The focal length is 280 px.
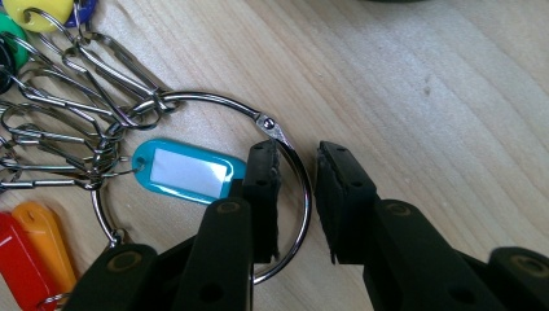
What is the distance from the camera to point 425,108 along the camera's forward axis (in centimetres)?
11.0

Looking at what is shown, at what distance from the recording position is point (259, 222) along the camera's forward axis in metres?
0.08

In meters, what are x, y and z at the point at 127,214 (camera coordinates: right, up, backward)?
(-0.063, -0.026, -0.121)

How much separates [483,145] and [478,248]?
0.157 feet

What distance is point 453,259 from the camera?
0.05m

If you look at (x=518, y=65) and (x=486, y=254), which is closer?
(x=518, y=65)

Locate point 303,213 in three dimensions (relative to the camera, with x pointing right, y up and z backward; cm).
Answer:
(1.3, -2.5, -12.0)

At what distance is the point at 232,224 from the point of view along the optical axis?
66 mm

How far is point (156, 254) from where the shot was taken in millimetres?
59

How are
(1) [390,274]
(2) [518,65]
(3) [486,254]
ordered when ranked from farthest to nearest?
(3) [486,254] → (2) [518,65] → (1) [390,274]

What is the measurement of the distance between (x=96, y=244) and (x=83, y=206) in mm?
18

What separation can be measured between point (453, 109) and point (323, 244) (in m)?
0.08

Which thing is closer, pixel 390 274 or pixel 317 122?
pixel 390 274

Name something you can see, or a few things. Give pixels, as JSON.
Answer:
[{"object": "large metal key ring", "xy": [212, 99]}]

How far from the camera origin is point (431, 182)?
0.12 metres

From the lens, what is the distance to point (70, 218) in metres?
0.12

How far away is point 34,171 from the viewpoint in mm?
115

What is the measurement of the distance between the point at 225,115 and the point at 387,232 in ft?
0.24
